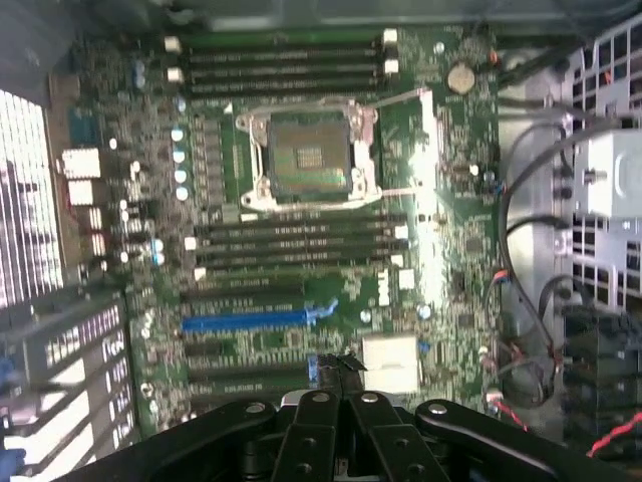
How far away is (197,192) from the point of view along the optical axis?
0.285 meters

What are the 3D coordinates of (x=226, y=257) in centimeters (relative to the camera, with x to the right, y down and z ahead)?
(-6.8, 0.9, 28.6)

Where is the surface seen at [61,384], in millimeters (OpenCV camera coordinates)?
(-139, 75, 210)

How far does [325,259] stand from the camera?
0.292 metres

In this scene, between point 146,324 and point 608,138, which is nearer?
point 608,138

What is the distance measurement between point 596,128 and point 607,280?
0.380 feet

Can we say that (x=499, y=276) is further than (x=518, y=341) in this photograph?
No

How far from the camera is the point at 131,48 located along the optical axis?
0.897ft

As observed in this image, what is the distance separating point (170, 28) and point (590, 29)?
29.8 centimetres

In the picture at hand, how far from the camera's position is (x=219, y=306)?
0.292m

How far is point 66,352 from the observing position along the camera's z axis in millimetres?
216

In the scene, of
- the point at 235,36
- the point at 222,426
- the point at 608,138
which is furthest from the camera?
the point at 235,36

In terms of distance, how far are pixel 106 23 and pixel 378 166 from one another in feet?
0.666

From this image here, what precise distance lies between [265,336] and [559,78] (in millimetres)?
307

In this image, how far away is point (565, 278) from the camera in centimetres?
29.1

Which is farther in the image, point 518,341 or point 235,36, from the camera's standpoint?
point 518,341

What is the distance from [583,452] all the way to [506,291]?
0.382ft

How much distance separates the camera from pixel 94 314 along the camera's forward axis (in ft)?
0.812

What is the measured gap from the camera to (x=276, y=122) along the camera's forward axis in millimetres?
283

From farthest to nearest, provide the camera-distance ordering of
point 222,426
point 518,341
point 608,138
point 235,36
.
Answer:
point 518,341
point 235,36
point 608,138
point 222,426

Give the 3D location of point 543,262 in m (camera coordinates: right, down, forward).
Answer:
(0.183, 0.014, 0.322)

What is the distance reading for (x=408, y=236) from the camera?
29.8cm

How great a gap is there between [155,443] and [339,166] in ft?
0.758
